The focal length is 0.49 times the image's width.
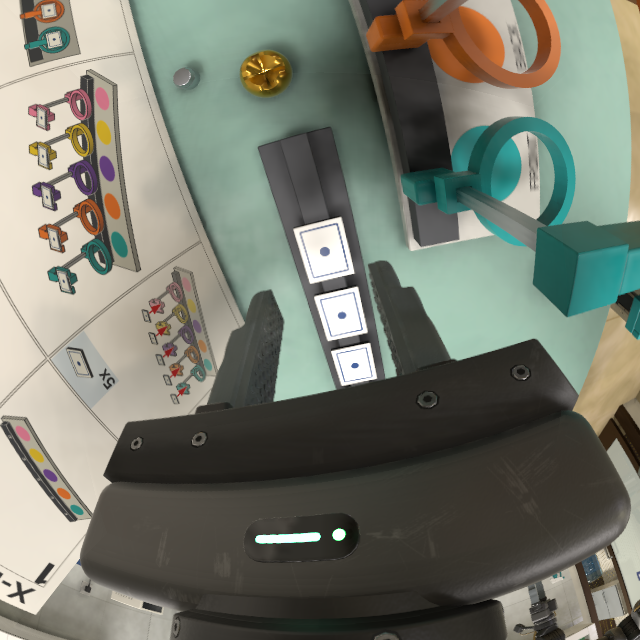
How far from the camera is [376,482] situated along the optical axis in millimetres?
46

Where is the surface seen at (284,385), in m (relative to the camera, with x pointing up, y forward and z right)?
(-0.065, 0.308, -0.035)

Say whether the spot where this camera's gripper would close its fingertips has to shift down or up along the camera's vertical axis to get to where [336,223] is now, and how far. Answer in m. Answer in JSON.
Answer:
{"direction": "up", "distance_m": 0.051}

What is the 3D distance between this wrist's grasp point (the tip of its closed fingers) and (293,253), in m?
0.085

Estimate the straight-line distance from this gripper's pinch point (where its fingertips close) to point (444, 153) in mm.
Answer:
113

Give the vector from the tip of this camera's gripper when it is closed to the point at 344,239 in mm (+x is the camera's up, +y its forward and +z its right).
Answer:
(41, 55, 15)

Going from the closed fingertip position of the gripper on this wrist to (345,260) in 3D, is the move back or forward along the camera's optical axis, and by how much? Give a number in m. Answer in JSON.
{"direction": "forward", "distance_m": 0.064}

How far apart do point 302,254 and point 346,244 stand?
0.031 metres

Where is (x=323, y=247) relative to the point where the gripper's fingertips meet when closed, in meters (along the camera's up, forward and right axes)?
(0.036, 0.059, 0.000)

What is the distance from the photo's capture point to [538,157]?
0.171 m

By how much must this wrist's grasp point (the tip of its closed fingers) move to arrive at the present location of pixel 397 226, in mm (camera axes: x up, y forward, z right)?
(56, 67, 55)

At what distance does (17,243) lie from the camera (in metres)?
0.105

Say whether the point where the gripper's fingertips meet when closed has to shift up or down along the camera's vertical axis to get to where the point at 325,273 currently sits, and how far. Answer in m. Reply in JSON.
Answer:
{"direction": "up", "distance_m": 0.020}

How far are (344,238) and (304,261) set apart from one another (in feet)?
0.105

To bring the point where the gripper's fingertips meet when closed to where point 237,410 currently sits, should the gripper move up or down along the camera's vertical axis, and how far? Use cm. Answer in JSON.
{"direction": "down", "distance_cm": 3.4}

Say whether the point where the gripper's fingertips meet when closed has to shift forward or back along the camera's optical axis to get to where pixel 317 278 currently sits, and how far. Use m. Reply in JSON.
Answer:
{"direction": "forward", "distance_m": 0.072}

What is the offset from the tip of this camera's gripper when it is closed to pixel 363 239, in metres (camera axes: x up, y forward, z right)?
(0.046, 0.073, 0.030)

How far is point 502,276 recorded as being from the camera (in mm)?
242

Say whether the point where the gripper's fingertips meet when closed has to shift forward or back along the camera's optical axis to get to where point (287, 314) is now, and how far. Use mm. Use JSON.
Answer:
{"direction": "forward", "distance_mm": 109}

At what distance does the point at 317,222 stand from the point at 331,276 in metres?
0.041
